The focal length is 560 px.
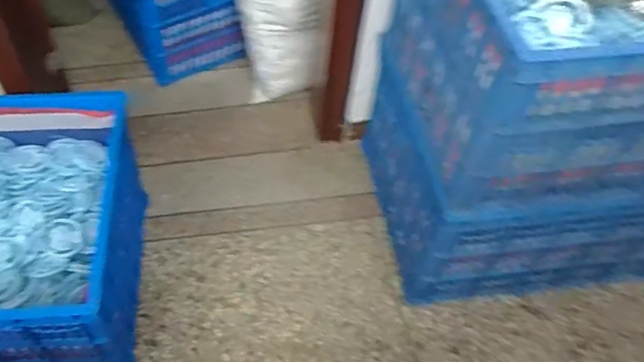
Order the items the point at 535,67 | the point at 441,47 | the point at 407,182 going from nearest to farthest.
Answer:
the point at 535,67 < the point at 441,47 < the point at 407,182

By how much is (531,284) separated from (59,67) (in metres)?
1.57

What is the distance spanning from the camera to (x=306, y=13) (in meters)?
1.76

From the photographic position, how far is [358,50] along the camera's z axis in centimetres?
157.6

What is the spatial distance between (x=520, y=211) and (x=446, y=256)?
0.19 m

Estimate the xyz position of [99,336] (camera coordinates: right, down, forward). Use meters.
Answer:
(-0.476, 0.331, 1.124)

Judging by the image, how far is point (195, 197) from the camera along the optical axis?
162.1cm

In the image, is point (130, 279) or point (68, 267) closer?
point (68, 267)

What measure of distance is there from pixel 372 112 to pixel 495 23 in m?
0.74

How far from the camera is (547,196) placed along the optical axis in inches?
47.98

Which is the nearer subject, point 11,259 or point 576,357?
point 11,259

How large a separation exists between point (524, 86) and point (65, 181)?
1.08 metres

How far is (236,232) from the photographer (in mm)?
1590

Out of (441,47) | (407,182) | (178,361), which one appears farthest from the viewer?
(407,182)

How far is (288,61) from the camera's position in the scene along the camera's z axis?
6.101ft

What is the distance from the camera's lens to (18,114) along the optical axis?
1405 millimetres

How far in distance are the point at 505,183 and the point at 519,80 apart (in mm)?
259

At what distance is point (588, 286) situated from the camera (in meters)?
1.56

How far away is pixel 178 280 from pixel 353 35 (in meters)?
0.81

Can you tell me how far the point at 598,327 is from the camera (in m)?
1.52

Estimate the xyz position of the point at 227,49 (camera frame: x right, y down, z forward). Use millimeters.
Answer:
(-334, -451, 1942)

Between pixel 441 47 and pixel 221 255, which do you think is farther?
pixel 221 255

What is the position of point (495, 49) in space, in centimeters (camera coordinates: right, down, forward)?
(27.8, -21.6, 101.3)
